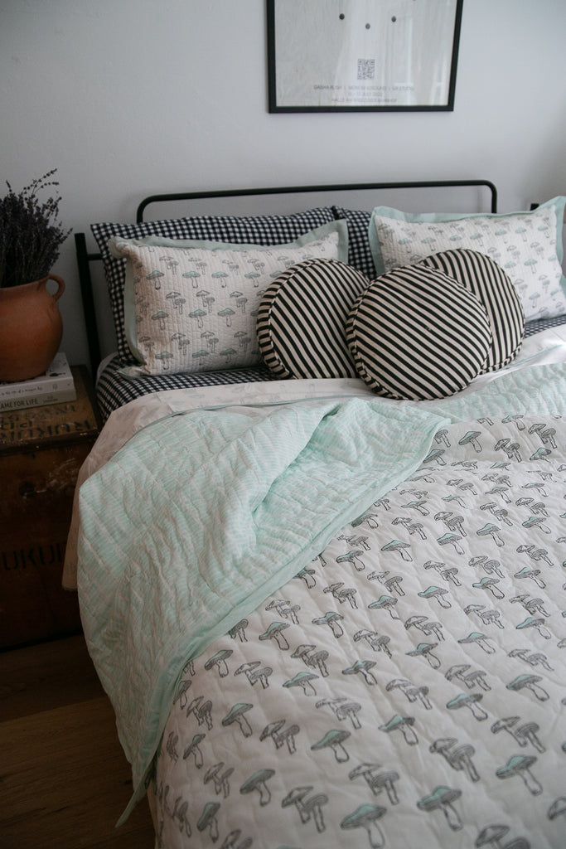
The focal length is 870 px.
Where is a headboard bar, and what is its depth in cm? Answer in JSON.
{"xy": [231, 193], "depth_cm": 260.0}
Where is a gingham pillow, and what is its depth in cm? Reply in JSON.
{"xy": [201, 232], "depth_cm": 237.8}
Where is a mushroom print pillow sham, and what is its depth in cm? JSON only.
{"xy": [205, 297], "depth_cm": 222.4}
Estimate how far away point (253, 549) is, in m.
1.539
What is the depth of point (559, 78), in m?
2.900
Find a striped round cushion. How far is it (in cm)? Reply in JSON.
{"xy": [418, 334], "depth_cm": 213.3}
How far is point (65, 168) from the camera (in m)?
2.450
